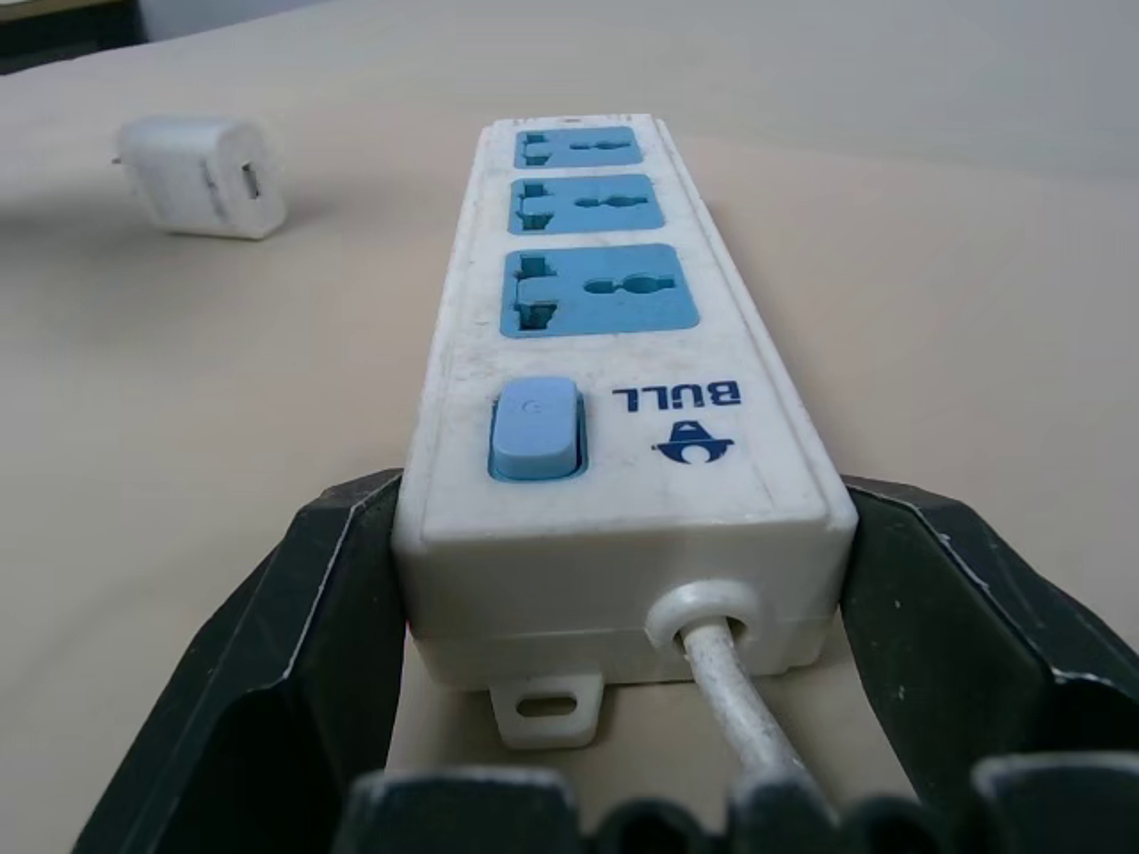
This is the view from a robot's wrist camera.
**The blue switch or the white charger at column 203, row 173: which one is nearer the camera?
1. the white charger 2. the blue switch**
2. the blue switch

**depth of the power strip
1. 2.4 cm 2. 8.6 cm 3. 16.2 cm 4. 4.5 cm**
2. 8.6 cm

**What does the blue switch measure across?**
1.1 cm.

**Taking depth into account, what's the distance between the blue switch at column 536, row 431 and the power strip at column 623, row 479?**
1.2 cm.

